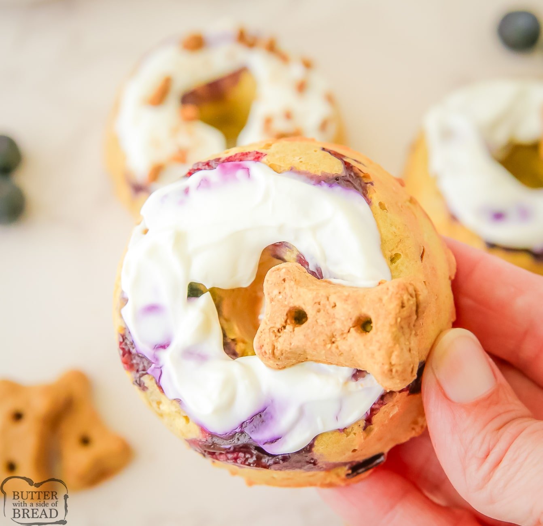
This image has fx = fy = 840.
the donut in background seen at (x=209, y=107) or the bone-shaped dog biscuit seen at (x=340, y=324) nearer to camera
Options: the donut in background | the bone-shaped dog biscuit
the bone-shaped dog biscuit
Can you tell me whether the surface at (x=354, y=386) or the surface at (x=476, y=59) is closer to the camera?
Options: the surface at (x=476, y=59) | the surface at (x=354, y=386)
the surface at (x=354, y=386)
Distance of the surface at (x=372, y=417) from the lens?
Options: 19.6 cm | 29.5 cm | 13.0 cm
19.6 cm
